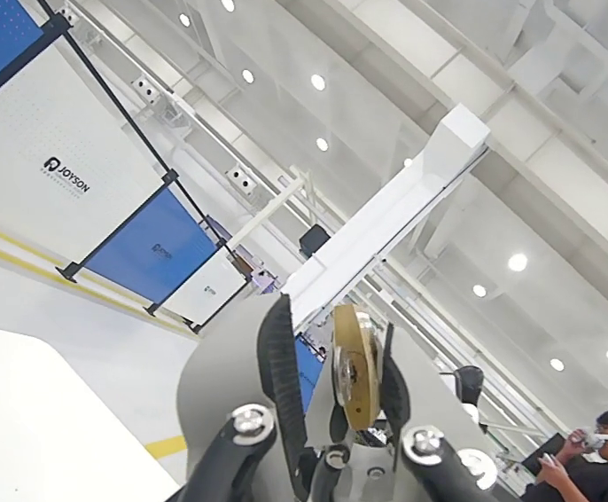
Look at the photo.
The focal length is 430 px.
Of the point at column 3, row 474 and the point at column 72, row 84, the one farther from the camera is the point at column 72, row 84.
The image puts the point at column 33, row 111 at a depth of 2.45 m.
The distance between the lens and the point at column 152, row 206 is 3.63 m.
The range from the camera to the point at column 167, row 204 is 3.73 m.
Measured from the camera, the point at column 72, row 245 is 3.30 m away.
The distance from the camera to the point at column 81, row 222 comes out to 3.22 m.
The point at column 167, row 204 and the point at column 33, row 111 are 1.35 m apart.
